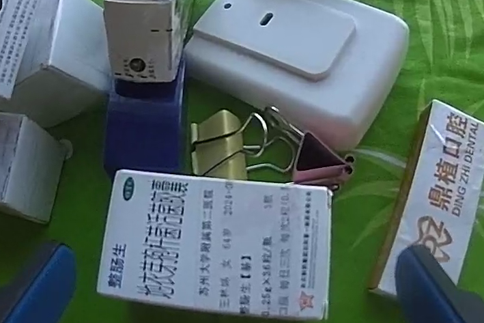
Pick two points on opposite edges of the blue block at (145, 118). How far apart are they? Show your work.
Actual size: about 2.9 cm
Edges: (105, 118), (183, 118)
Size in the image = 183 - 105 = 78 px
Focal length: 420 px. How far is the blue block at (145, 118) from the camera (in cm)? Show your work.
Depth = focal length * actual size / size in the image = 420 * 2.9 / 78 = 15.6 cm
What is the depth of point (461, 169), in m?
0.144
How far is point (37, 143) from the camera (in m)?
0.144
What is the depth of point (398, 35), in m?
0.156
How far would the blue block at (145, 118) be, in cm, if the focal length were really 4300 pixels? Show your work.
Depth = focal length * actual size / size in the image = 4300 * 2.9 / 78 = 159.9 cm
